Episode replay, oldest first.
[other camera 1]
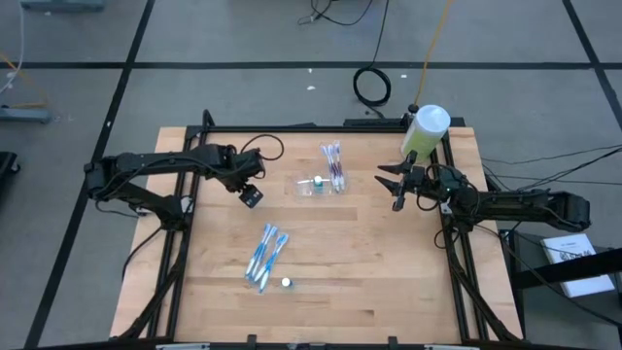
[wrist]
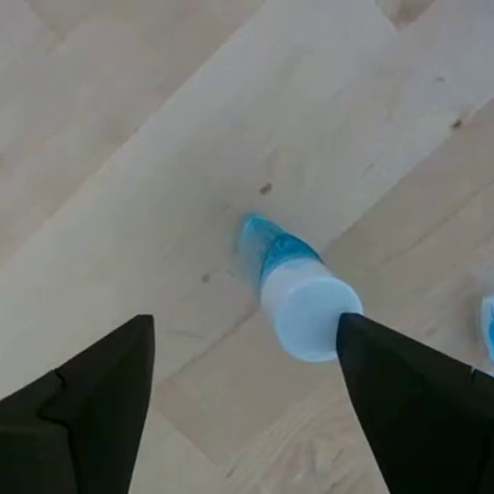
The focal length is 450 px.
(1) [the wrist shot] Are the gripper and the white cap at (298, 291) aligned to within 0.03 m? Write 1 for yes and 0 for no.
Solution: 1
